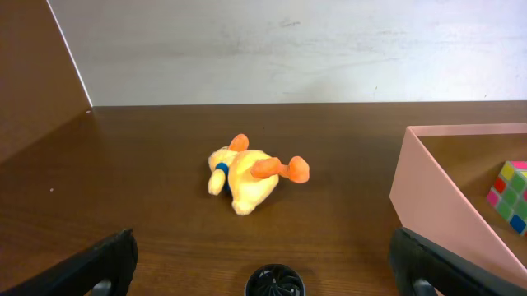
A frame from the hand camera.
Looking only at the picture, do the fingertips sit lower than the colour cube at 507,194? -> yes
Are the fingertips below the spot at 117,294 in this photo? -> no
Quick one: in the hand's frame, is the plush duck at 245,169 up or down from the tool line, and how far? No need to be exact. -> down 9 cm
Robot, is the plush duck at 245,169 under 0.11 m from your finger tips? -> no
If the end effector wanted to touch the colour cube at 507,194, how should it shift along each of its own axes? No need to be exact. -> right 27 cm, then down 10 cm, then forward 17 cm
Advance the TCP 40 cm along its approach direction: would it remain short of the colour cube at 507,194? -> no
